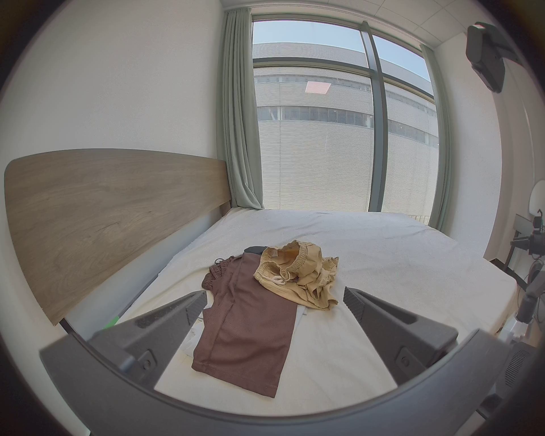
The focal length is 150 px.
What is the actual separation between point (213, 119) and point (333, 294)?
1.517 metres

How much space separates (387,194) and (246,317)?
1.829 meters

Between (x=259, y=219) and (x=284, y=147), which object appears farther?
(x=284, y=147)

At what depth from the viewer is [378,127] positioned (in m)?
1.231

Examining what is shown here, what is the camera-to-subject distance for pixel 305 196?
1556mm

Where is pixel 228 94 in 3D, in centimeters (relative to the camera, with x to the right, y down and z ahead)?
(-40.9, -114.6, 108.5)

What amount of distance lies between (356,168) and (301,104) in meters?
0.911

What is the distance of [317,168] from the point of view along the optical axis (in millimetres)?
1470

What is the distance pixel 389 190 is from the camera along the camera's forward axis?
4.541ft

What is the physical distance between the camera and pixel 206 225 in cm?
103.7

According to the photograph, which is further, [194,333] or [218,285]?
[218,285]

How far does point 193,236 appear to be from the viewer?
0.845 meters

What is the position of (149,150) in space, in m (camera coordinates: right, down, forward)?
(-0.521, -0.285, 0.473)

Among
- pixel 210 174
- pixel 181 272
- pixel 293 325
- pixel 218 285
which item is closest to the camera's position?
pixel 293 325

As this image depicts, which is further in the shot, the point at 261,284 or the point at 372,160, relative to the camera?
the point at 372,160

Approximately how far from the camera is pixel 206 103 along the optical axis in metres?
0.952

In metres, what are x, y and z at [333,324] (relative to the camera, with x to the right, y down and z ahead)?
(0.166, 0.287, 0.323)

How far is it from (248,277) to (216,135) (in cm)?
130.8

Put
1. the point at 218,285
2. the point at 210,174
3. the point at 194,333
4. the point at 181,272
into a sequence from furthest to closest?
the point at 210,174, the point at 181,272, the point at 218,285, the point at 194,333

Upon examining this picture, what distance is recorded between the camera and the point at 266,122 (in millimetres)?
1339

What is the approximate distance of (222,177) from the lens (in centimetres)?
126.3

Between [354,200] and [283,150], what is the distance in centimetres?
96.3

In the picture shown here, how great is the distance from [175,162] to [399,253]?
1.268 meters
